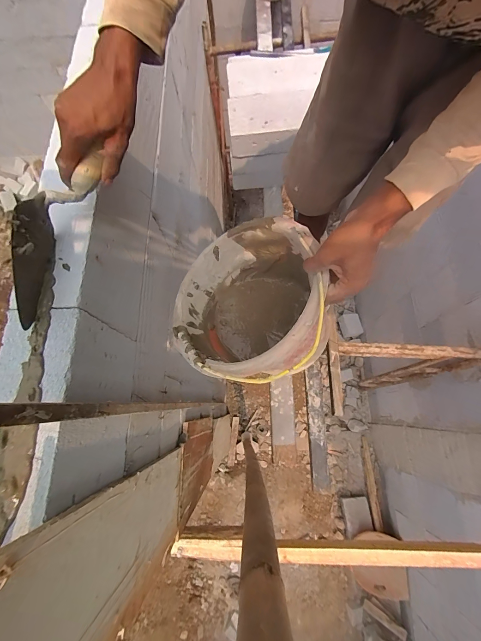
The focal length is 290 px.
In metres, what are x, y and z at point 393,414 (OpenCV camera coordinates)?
(1.244, 0.762, 2.325)

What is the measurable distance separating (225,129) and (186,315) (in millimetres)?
2504

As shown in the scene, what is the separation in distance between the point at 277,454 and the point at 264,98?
1431 mm

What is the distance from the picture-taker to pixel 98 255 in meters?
0.442

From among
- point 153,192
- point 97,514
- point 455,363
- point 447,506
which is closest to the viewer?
point 97,514

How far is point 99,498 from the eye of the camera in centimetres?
39.6

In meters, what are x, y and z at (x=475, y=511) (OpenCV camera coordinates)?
(1.194, 0.971, 1.459)

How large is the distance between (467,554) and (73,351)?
1143 mm

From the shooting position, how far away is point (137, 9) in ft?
1.053

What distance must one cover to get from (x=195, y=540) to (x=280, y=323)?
758 millimetres

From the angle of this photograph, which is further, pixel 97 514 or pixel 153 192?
pixel 153 192

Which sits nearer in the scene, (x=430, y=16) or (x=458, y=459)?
(x=430, y=16)

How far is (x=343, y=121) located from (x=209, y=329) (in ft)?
1.568

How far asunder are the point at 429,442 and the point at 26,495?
2.220m

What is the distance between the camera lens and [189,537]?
88.1 cm

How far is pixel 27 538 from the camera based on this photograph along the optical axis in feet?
0.889

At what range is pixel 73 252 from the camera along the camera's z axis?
411 millimetres

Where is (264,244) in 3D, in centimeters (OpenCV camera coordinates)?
(4.6, -14.6, 55.1)

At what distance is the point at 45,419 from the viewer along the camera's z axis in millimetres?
267

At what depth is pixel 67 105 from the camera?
1.099 ft

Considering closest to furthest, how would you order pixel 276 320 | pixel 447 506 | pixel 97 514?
pixel 97 514, pixel 276 320, pixel 447 506

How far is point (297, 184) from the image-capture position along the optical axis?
0.726 meters

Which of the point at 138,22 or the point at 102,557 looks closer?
the point at 138,22
